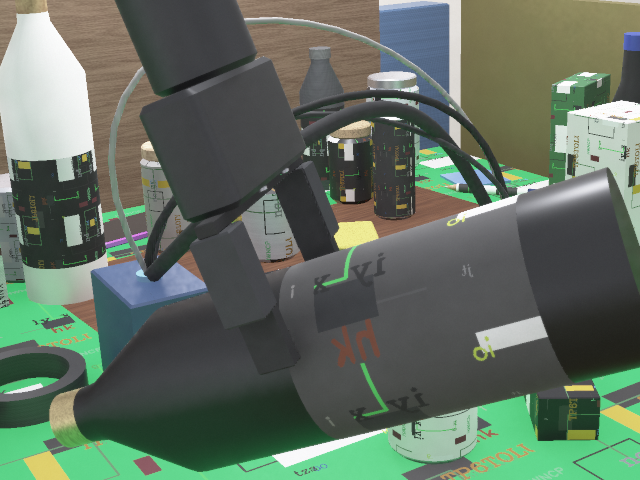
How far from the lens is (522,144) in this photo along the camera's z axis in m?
1.535

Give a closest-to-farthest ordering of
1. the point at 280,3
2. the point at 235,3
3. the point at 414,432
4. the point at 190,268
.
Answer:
1. the point at 235,3
2. the point at 414,432
3. the point at 190,268
4. the point at 280,3

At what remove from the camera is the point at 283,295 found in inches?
18.26

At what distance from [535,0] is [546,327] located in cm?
112.7

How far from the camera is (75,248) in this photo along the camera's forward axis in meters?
1.030

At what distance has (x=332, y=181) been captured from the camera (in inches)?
52.67

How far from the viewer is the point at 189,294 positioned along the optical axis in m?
0.794

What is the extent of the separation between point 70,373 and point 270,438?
407 mm

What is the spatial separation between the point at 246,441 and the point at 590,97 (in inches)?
32.56

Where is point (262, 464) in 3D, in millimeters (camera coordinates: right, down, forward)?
(-42, 164, 731)

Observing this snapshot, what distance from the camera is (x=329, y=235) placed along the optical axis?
0.524 metres

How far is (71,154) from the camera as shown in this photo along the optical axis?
1.003 meters

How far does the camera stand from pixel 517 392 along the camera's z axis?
17.34 inches

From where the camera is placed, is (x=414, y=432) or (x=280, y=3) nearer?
(x=414, y=432)

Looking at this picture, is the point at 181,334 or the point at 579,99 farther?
the point at 579,99

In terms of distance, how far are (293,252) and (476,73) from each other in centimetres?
60.3

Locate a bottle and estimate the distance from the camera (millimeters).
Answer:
(51,160), 995 millimeters

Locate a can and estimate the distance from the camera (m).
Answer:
(393, 171), 1.242 m

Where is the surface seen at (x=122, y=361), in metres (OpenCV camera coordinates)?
(-0.099, 0.061, 0.502)
